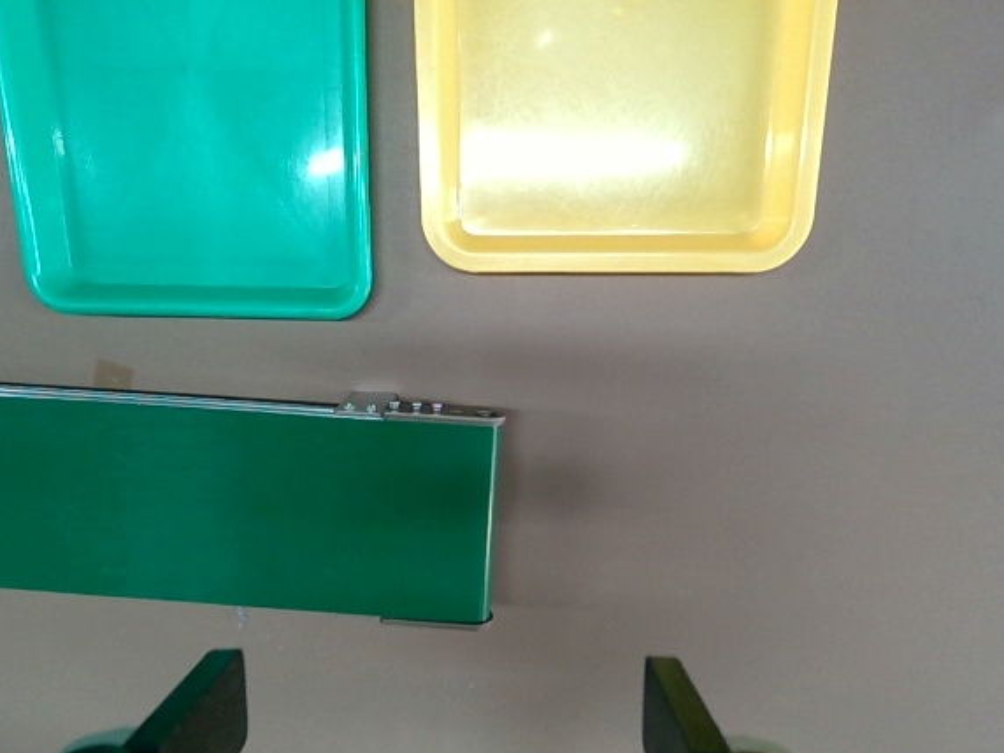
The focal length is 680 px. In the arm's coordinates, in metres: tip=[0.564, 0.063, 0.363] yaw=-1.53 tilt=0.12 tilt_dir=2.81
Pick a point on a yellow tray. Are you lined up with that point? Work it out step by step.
Yellow tray: at (606, 136)
Where the gripper would land: (497, 392)
Offset right in the image ≈ 0.077 m
Offset up in the image ≈ 0.182 m
Image right, in the arm's axes = (cos(yaw), sin(yaw)) = (cos(-1.53), sin(-1.53)) = (0.041, -0.999)
Image up, in the arm's axes = (-sin(yaw), cos(yaw)) = (0.999, 0.041)
Move = offset right * image right + offset up * image up = 0.077 * (0.041, -0.999) + 0.182 * (0.999, 0.041) = (0.185, -0.069) m
New position = tip + move = (0.564, 0.063) + (0.185, -0.069) = (0.749, -0.006) m
Distance to move = sqrt(0.185^2 + (-0.069)^2) = 0.197 m
Lined up (within 0.02 m)? 0.197 >= 0.02, so no
